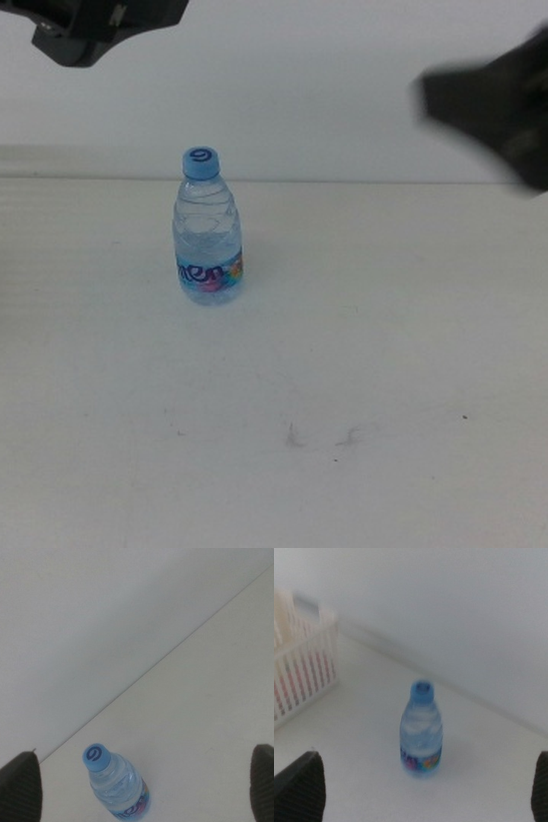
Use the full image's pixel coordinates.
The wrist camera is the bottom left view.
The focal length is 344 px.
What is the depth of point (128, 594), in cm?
57.1
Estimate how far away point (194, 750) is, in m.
0.569
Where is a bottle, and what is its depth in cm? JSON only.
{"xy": [114, 786], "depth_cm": 43.6}
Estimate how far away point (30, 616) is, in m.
0.480
